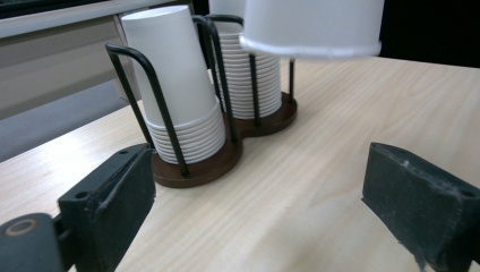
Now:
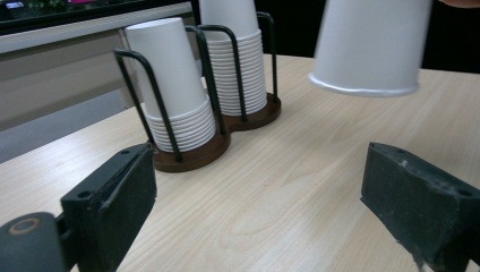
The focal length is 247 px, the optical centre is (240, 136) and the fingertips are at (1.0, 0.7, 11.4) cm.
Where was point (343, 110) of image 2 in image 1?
[368, 113]
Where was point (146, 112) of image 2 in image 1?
[147, 119]
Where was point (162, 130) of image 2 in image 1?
[165, 140]
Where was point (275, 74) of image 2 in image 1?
[292, 72]
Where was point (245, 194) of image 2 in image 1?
[265, 219]
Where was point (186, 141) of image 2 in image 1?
[193, 151]
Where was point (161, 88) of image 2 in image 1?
[164, 92]
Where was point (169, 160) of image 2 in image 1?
[174, 174]
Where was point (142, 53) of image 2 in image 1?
[140, 50]
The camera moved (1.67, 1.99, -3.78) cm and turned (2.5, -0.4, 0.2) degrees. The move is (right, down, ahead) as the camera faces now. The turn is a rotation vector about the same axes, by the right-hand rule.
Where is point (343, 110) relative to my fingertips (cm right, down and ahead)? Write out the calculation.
In image 1: (368, 113)
Lens distortion: small
Corrected for the turn = (368, 113) rotated by (-2.5, 0.4, -0.2) degrees = (370, 123)
Disparity in x = 370 - 343 = 27 px
Pixels from centre = 370 - 240 = 130 px
Depth = (focal length · move right - pixels from centre · move ahead) / disparity = (247 · 1.67 - 130 · (-3.78)) / 27 = (412.49 - (-491.4)) / 27 = 903.89 / 27 = 33.5 cm
Right of the camera ≈ 14.1 cm
Down from the camera ≈ -3.5 cm
Offset = (right, down, depth) - fingertips = (14.1, -3.5, 33.5) - (1.0, 0.7, 11.4) = (13.1, -4.2, 22.1) cm
Between the fingers? no
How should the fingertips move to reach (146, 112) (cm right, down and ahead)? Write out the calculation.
In image 1: (147, 119)
Lens distortion: small
Corrected for the turn = (147, 119) rotated by (-2.5, 0.4, -0.2) degrees = (149, 130)
Disparity in y = 130 - 112 = 18 px
Pixels from centre = 130 - 136 = -6 px
Depth = (focal length · move down - pixels from centre · move ahead) / disparity = (247 · 1.99 - (-6) · (-3.78)) / 18 = (491.53 - 22.68) / 18 = 468.85 / 18 = 26.0 cm
Right of the camera = (x - centre x) · depth / focal length = (146 - 240) · 26.0 / 247 = -9.9 cm
Down from the camera = (y - centre y) · depth / focal length = (112 - 136) · 26.0 / 247 = -2.5 cm
Offset = (right, down, depth) - fingertips = (-9.9, -2.5, 26.0) - (1.0, 0.7, 11.4) = (-10.9, -3.2, 14.6) cm
Between the fingers? no
